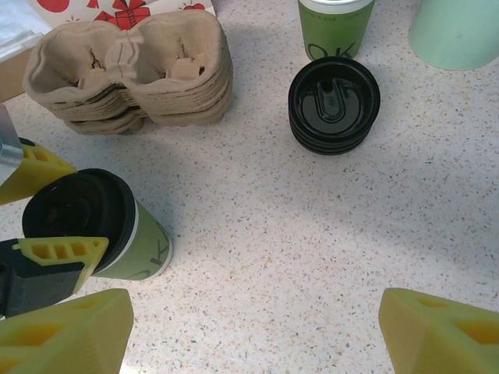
Moving the black lid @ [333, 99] which way, right or left, would make it more off-centre in the picture?
right
Keeping the black lid visible while masking the pale green cup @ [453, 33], from which side of the image should a card slide in: left or right?
right
A caption banner slides in from one edge of the photo. From which edge, top or bottom, must it come to cover the pale green cup before the black lid?
top
With x increasing rightward, is the step dx from the pale green cup to the image centre positive?
no
If this image loads line by line from the bottom up, which of the black lid or the pale green cup appears on screen first?
the black lid
